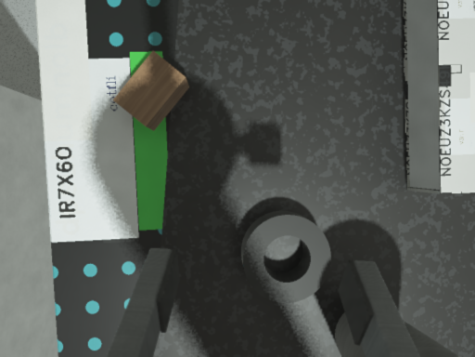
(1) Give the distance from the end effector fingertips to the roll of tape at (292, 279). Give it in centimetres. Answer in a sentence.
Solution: The roll of tape at (292, 279) is located 9.9 cm from the end effector's fingertips.
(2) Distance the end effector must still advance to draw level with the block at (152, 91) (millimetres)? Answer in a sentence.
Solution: The axial distance from the jaws to the block at (152, 91) is 105 mm.
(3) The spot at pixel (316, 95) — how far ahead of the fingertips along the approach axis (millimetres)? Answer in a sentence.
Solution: Projected onto the approach axis, the distance from the fingertips to the spot at pixel (316, 95) comes to 137 mm.
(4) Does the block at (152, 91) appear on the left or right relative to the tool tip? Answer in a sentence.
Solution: The block at (152, 91) lies to the gripper's left.
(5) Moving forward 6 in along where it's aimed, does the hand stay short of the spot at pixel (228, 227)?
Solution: No.
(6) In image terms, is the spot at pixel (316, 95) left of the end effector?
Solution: No.
